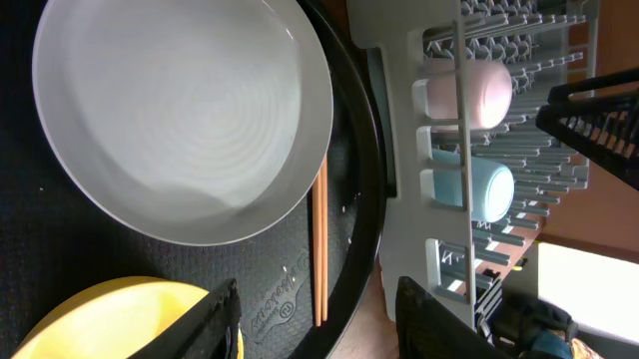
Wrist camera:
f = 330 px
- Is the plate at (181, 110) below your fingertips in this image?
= no
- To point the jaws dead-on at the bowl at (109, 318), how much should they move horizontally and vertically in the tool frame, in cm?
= 12.5 to the left, 8.6 down
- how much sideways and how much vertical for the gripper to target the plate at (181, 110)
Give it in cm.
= 9.0 to the left, 2.1 up
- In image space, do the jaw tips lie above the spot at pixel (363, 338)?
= yes
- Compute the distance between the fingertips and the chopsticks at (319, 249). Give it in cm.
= 20.2
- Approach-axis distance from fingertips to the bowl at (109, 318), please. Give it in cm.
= 6.4
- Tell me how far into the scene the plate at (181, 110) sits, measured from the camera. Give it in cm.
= 20.9
